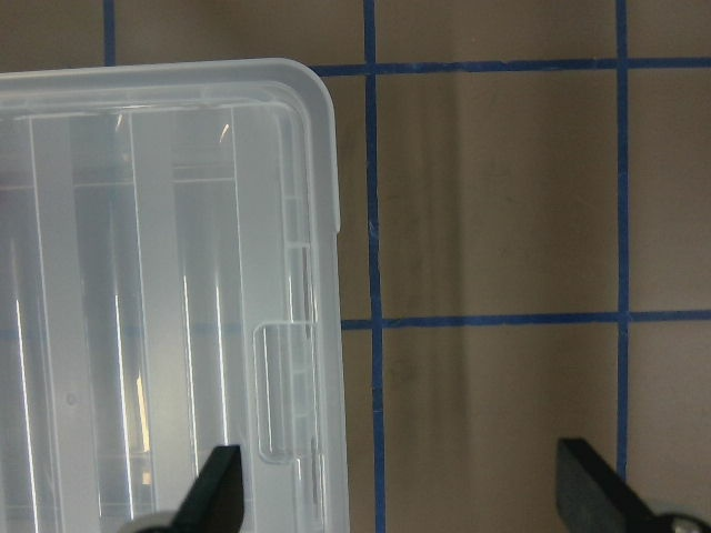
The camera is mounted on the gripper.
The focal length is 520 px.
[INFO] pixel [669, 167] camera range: 48.7 cm
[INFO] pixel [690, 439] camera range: 50.6 cm
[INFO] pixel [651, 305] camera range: 49.6 cm
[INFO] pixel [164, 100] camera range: 31.4 cm
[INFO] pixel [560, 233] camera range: 49.0 cm
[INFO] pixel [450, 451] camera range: 50.4 cm
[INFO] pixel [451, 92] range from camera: 48.0 cm
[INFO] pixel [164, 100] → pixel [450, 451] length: 39.8 cm
